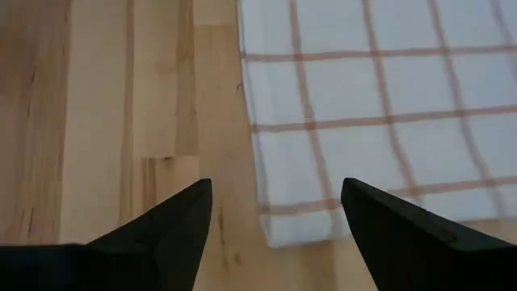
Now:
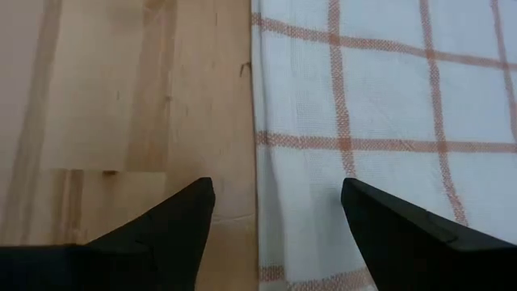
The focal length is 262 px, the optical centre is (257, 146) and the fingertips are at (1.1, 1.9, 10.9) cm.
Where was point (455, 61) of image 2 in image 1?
[398, 56]
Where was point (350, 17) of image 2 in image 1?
[310, 40]
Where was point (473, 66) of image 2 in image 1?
[415, 57]
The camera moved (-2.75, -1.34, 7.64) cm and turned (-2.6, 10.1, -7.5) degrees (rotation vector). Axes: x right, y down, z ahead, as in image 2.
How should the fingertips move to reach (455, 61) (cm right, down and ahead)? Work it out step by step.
Same point in image 1: (398, 56)
Lens distortion: small
Without the rotation = (398, 56) rotated by (2.6, -10.1, 7.5) degrees = (355, 65)
Shift in x = 355 − 455 = -100 px
Pixels from centre = 355 − 257 = 98 px
Depth = (focal length × move right − pixels from centre × move ahead) / shift = (262 × (-2.75) − 98 × 7.64) / (-100) = (-720.5 − 748.72) / (-100) = -1469.22 / (-100) = 14.7 cm
Right of the camera ≈ 11.3 cm
Down from the camera ≈ -4.8 cm
From the fingertips = (right, down, depth) − fingertips = (11.3, -4.8, 14.7) − (1.1, 1.9, 10.9) = (10.2, -6.7, 3.8) cm
Would the fingertips close on that exact spot? no
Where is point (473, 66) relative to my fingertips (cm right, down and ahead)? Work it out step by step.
Same point in image 1: (415, 57)
Lens distortion: small
Without the rotation = (415, 57) rotated by (2.6, -10.1, 7.5) degrees = (369, 69)
Shift in x = 369 − 473 = -104 px
Pixels from centre = 369 − 257 = 112 px
Depth = (focal length × move right − pixels from centre × move ahead) / shift = (262 × (-2.75) − 112 × 7.64) / (-104) = (-720.5 − 855.68) / (-104) = -1576.18 / (-104) = 15.2 cm
Right of the camera ≈ 12.8 cm
Down from the camera ≈ -4.7 cm
From the fingertips = (right, down, depth) − fingertips = (12.8, -4.7, 15.2) − (1.1, 1.9, 10.9) = (11.7, -6.6, 4.3) cm
Would the fingertips close on that exact spot? no
